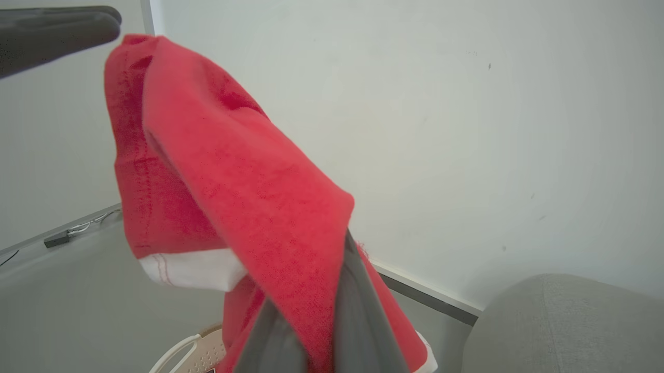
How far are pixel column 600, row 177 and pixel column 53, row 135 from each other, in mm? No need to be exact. ~1164 mm
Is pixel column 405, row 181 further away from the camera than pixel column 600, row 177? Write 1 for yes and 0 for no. 1
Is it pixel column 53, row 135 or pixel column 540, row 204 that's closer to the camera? pixel column 540, row 204
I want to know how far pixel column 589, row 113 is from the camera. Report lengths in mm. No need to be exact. ~377 mm
